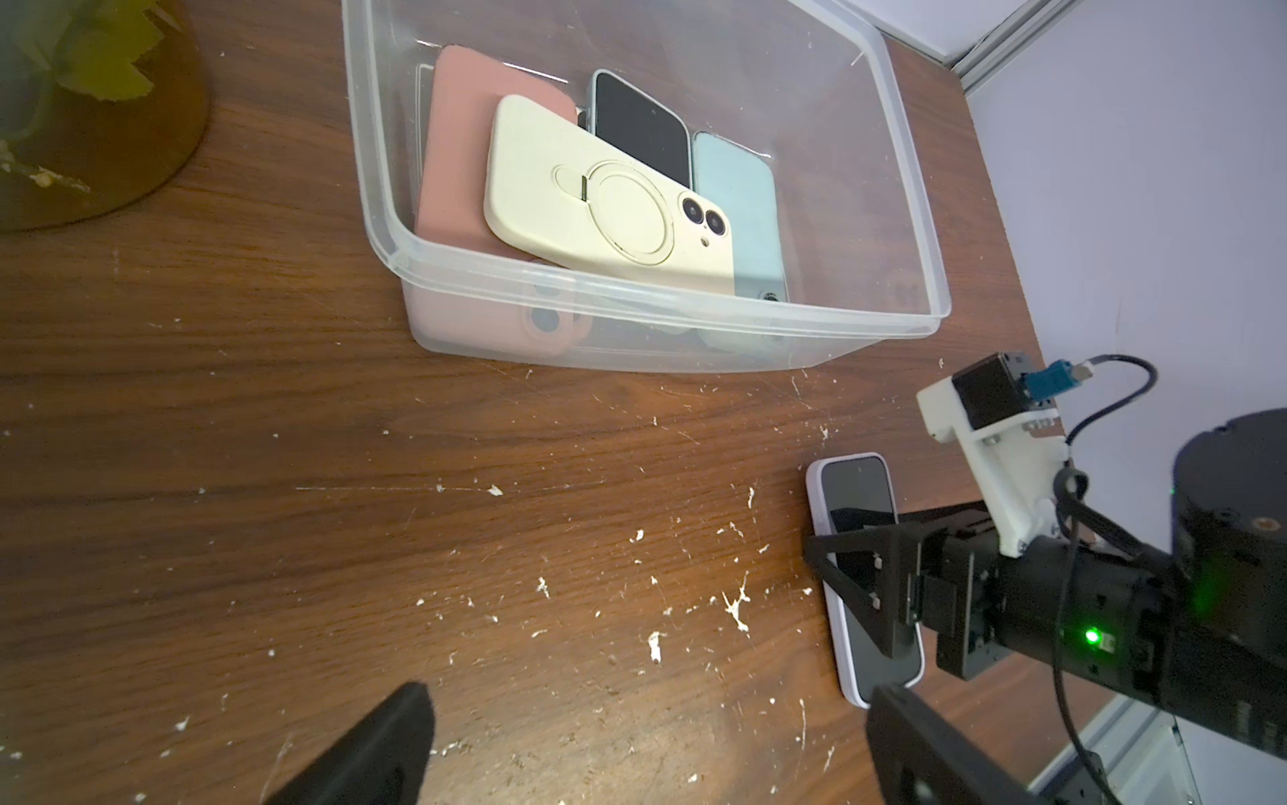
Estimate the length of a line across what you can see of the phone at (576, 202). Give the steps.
True span ≈ 15.3 cm
Opposite edges: (490, 155), (733, 289)
Span in the image = √((733 − 490)² + (289 − 155)²) = 277 px
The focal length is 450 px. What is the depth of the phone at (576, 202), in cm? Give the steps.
Depth = focal length × true span / span in the image = 450 × 15.3 / 277 = 24.9 cm
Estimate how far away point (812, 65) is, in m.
0.310
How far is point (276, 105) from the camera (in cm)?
21.3
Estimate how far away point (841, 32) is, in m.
0.294
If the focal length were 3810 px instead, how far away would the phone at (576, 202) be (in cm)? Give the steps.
Depth = focal length × true span / span in the image = 3810 × 15.3 / 277 = 210.4 cm
